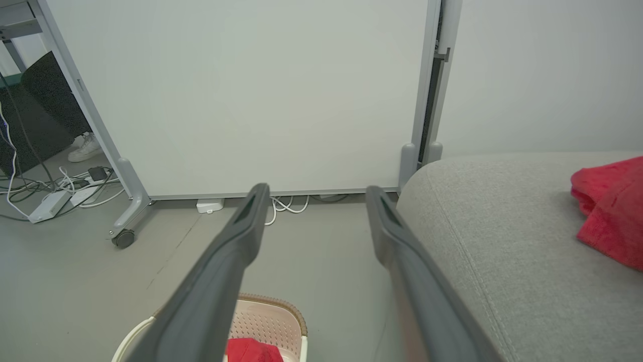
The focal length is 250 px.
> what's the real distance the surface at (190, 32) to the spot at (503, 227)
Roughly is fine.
about 76 centimeters
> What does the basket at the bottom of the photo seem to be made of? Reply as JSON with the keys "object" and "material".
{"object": "basket", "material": "plastic"}
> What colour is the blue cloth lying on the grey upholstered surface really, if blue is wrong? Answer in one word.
Red
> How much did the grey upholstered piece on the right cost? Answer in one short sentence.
The photo can't show what it cost.
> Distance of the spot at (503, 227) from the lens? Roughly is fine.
about 29 centimeters
